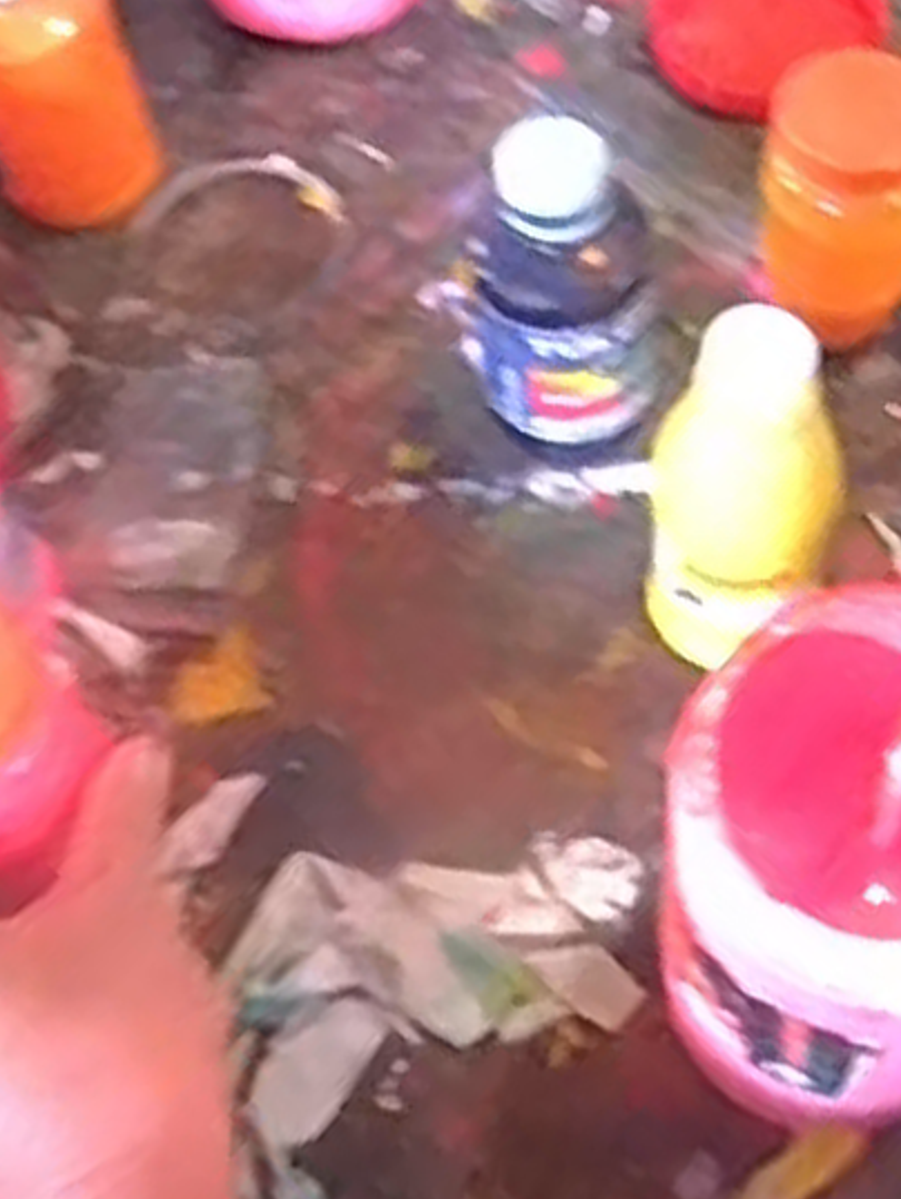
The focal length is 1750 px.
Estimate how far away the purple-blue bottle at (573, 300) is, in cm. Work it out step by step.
Edges: (562, 113), (562, 449)
Actual span ≈ 11.1 cm
Span in pixels = 449 - 113 = 336 px
Distance from the camera = focal length · actual span / span in pixels = 1750 · 11.1 / 336 = 57.8 cm
